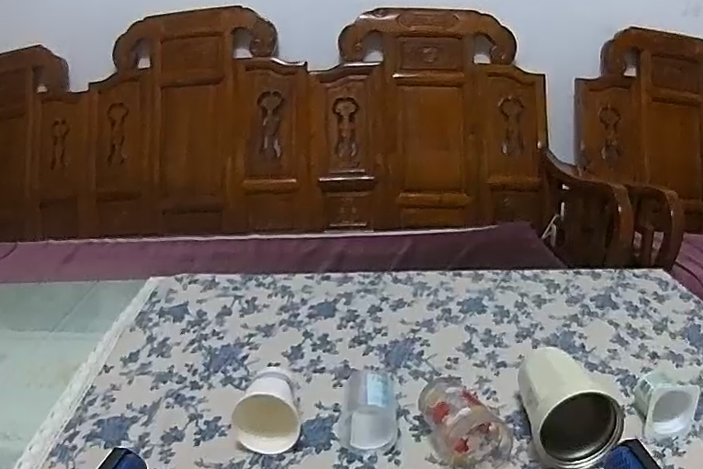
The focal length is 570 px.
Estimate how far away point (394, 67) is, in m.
1.565
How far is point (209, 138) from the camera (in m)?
1.586
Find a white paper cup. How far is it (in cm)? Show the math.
Location: (268, 414)
Opposite edges: (234, 409), (299, 409)
Size in pixels = 299 − 234 = 65 px
Physical size ≈ 6.5 cm
Distance from the camera = focal length × physical size / size in pixels = 570 × 6.5 / 65 = 57.0 cm
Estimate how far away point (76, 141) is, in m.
1.570
